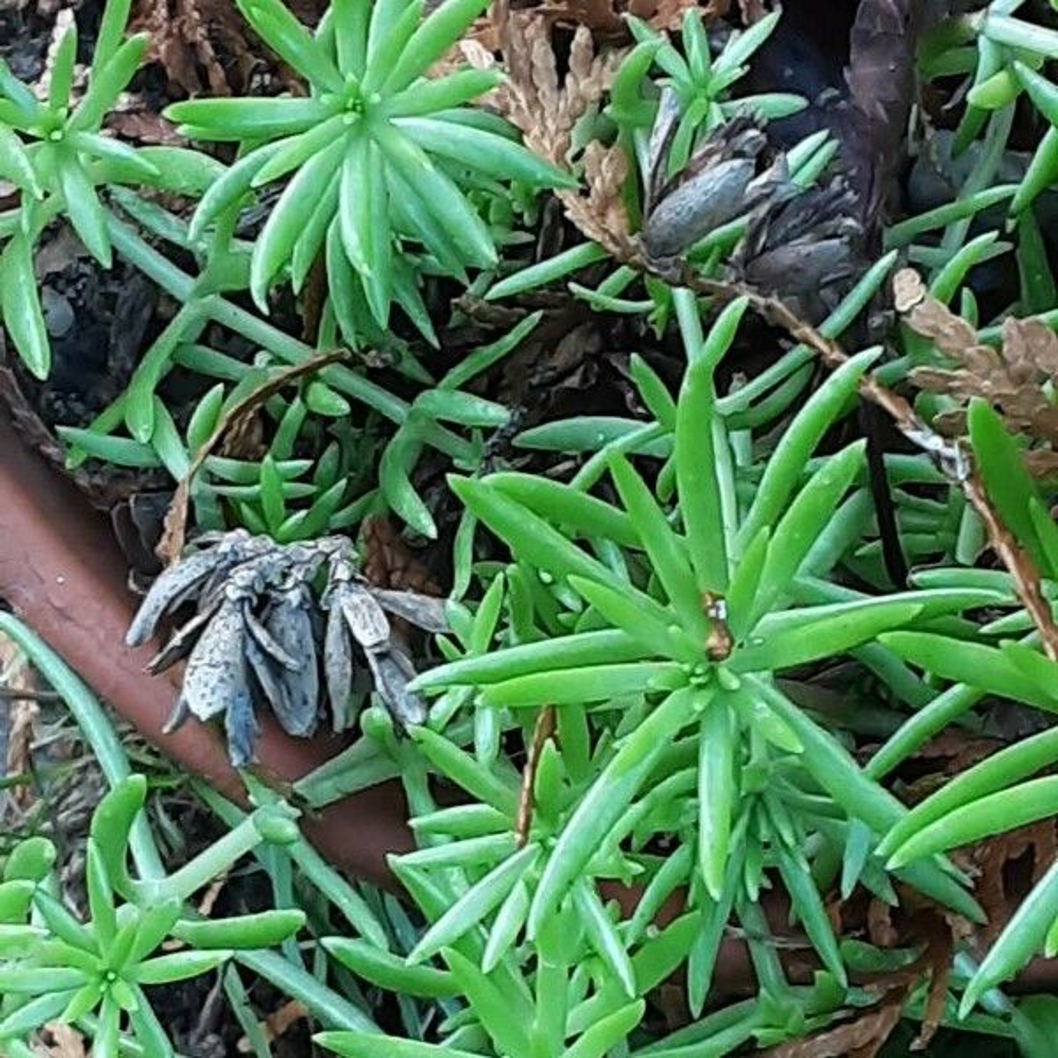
distance from the brown plant debris at [281, 635] to the dark brown stem at [531, 771]? I need it in mm.

24

Hey, how wide's the dried brown leaf at [563, 113]? I need it in mm.

9

Checking: how far is the green stem at [277, 339] from my camera right now? I need it in mm.

201

Measure the straight-line distance from the dried brown leaf at [563, 113] to the green stem at [277, 339]. I need it in mm.

29

